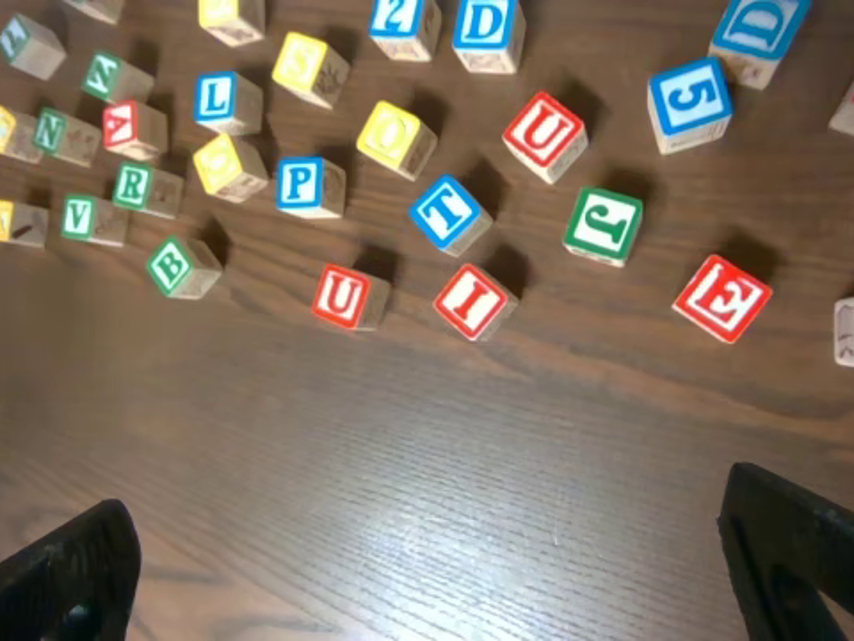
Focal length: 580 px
Which is closer to where the photo was taken from, the light-wood cube at (310, 72) or the red-lettered cube at (725, 296)?
Answer: red-lettered cube
What's the minimum gripper opening that fits around the light-wood cube at (310, 72), in inches? Number only.
Answer: 1.6
Would a ruler show the red-lettered cube at (725, 296) as wider than 0.56 in?
Answer: Yes
